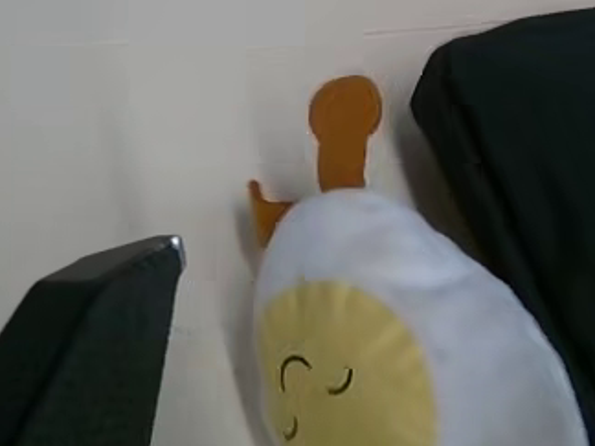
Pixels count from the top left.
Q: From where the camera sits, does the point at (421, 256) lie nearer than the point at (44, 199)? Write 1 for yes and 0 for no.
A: 1
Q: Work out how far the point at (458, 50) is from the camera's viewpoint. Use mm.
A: roughly 220 millimetres
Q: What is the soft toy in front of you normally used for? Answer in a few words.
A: Cuddling, play or decoration
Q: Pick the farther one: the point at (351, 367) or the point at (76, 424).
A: the point at (351, 367)
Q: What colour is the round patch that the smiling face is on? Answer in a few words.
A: Pale yellow
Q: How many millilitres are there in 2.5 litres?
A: There are 2,500 millilitres in 2.5 litres.
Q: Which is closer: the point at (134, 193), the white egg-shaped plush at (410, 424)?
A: the white egg-shaped plush at (410, 424)
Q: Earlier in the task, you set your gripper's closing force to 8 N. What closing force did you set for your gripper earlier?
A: You set the gripper's closing force to 8 N.
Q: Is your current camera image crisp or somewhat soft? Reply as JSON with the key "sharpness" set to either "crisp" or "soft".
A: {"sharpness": "soft"}
